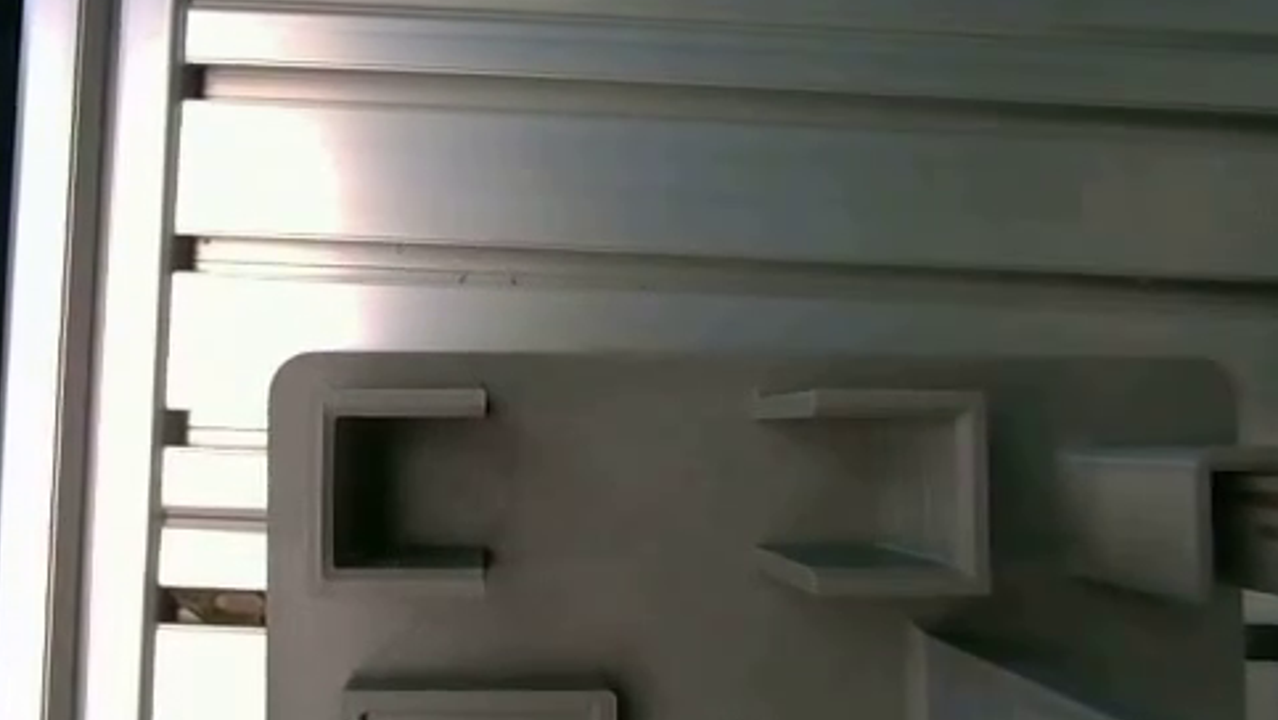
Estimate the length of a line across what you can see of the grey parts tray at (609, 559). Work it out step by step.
True size ≈ 21.6 cm
Opposite edges: (271, 673), (1239, 673)
Size in pixels = 1239 - 271 = 968 px
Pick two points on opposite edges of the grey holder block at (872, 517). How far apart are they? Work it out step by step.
True size ≈ 3.8 cm
Opposite edges: (869, 389), (874, 598)
Size in pixels = sqrt((874 - 869)^2 + (598 - 389)^2) = 209 px
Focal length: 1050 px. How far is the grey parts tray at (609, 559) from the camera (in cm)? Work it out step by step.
Distance = focal length * true size / size in pixels = 1050 * 21.6 / 968 = 23.4 cm
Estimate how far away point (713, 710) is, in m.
0.229
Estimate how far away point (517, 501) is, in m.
0.231
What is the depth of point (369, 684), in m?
0.228
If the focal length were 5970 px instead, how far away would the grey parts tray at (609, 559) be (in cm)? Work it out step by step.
Distance = focal length * true size / size in pixels = 5970 * 21.6 / 968 = 133.2 cm
